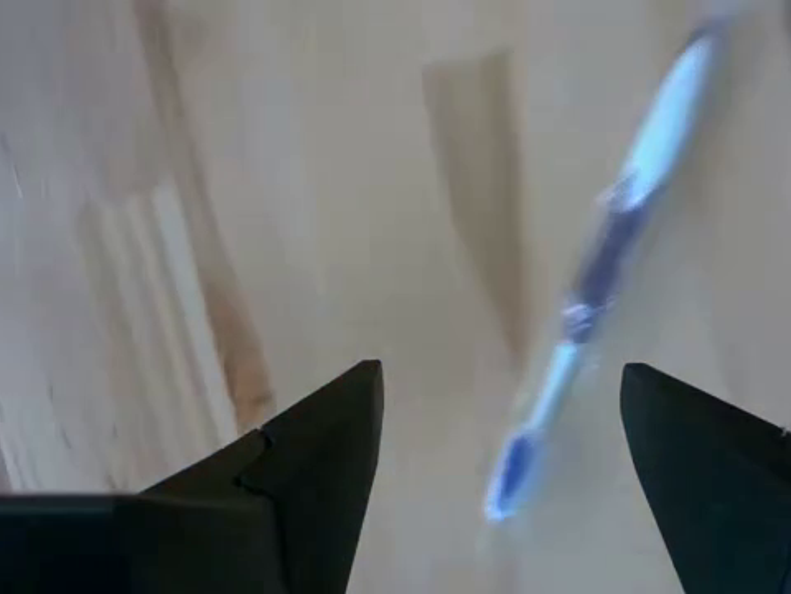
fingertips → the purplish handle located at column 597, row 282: 4 inches
